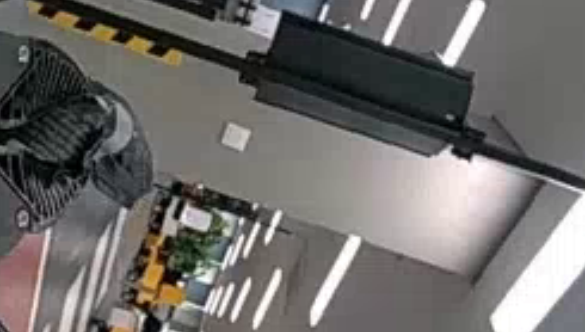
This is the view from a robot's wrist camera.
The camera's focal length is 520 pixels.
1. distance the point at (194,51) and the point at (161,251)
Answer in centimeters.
roughly 840.4 cm
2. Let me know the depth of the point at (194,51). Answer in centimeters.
164.0 cm, roughly.
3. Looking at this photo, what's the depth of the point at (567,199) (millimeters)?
It's about 2461 mm away.
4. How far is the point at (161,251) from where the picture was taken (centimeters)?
Looks like 952.5 cm.
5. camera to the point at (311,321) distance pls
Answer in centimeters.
About 574.0 cm.
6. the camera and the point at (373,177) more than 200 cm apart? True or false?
true
